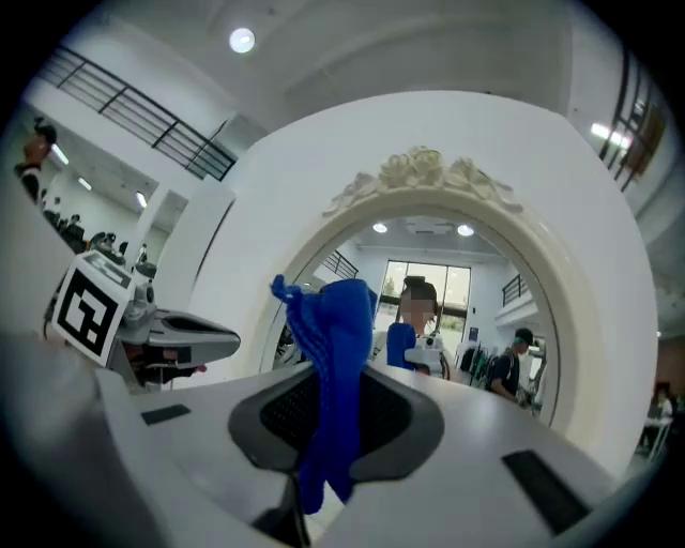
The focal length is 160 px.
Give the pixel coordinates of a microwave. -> Not found
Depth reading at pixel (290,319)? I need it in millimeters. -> 100 mm
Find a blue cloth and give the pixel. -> (335,375)
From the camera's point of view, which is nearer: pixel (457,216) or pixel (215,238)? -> Pixel (457,216)
